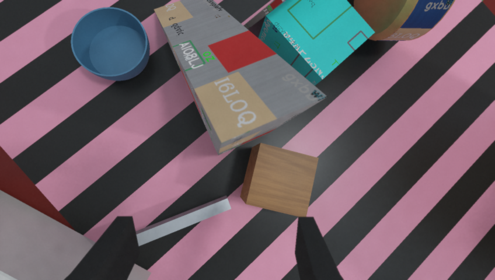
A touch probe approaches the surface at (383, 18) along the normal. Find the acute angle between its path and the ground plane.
0°
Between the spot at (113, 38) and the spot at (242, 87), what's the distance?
15 cm
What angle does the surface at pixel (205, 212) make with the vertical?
90°
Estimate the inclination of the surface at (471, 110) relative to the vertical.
90°
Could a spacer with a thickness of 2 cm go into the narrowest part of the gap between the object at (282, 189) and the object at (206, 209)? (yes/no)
no
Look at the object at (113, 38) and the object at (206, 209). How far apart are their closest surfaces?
11 cm
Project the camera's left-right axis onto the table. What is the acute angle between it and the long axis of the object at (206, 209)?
21°
